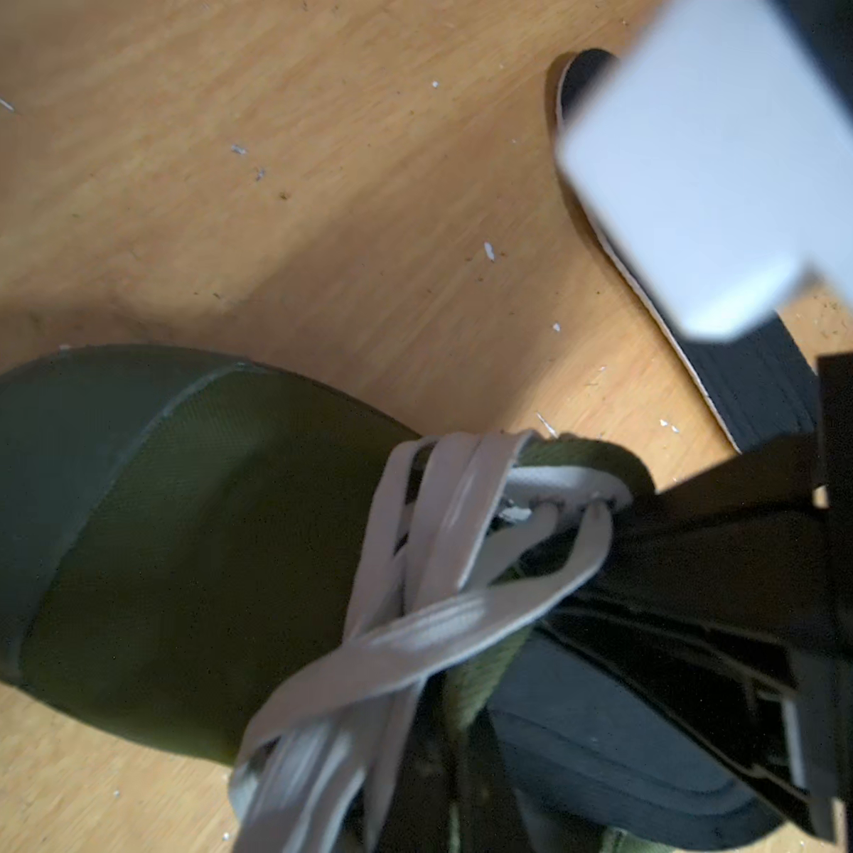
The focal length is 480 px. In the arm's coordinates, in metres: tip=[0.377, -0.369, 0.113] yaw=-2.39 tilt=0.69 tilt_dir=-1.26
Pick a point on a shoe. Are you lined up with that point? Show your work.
Shoe: pixel (755, 377)
Spot straight below the gripper: (355, 606)
Error right in the image ≈ 0.207 m
Error up in the image ≈ 0.098 m
Image right, in the arm's axes = (cos(yaw), sin(yaw)) = (cos(-2.39), sin(-2.39)) = (-0.731, -0.683)
Image up, in the arm's axes = (-sin(yaw), cos(yaw)) = (0.683, -0.731)
Move = error right × image right + error up × image up = 0.207 × (-0.731, -0.683) + 0.098 × (0.683, -0.731) = (-0.084, -0.213) m
Goal = tip + move = (0.377, -0.369) + (-0.084, -0.213) = (0.293, -0.582) m
Length of the move = √((-0.084)² + (-0.213)²) = 0.229 m
Lined up (within 0.02 m)? 0.229 ≥ 0.02, so no
